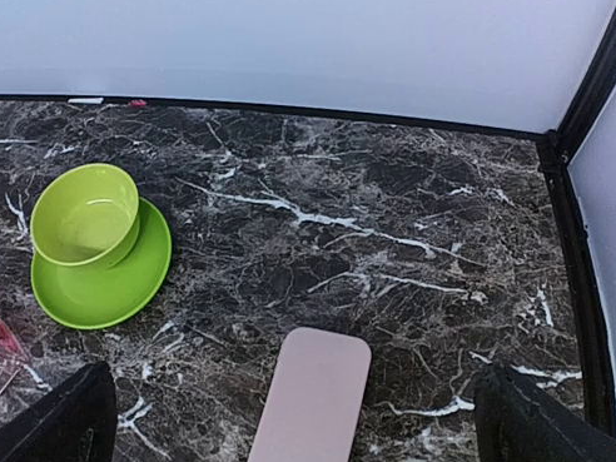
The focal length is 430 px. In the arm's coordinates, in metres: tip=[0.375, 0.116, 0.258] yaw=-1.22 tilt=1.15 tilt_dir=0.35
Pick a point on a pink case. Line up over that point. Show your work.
Pink case: pixel (307, 428)
Where the gripper would land: (295, 453)
Error right in the picture ≈ 0.009 m
Error up in the picture ≈ 0.018 m
Picture right, in the arm's axes = (cos(yaw), sin(yaw)) = (cos(-1.22), sin(-1.22)) = (0.344, -0.939)
Picture up, in the arm's axes = (-sin(yaw), cos(yaw)) = (0.939, 0.344)
Move = error right · picture right + error up · picture up = 0.009 · (0.344, -0.939) + 0.018 · (0.939, 0.344) = (0.020, -0.002) m
Goal = tip + move = (0.375, 0.116) + (0.020, -0.002) = (0.395, 0.114) m
Distance to move = √(0.020² + (-0.002)²) = 0.02010 m
Lined up to begin with (within 0.02 m)? 0.02010 ≥ 0.02, so no
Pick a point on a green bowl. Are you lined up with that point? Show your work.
Green bowl: pixel (84, 222)
Where the gripper would land: (295, 453)
Error right in the picture ≈ -0.215 m
Error up in the picture ≈ 0.207 m
Picture right, in the arm's axes = (cos(yaw), sin(yaw)) = (cos(-1.22), sin(-1.22)) = (0.344, -0.939)
Picture up, in the arm's axes = (-sin(yaw), cos(yaw)) = (0.939, 0.344)
Move = error right · picture right + error up · picture up = -0.215 · (0.344, -0.939) + 0.207 · (0.939, 0.344) = (0.120, 0.273) m
Goal = tip + move = (0.375, 0.116) + (0.120, 0.273) = (0.495, 0.389) m
Distance to move = √(0.120² + 0.273²) = 0.298 m
Lined up (within 0.02 m)? 0.298 ≥ 0.02, so no
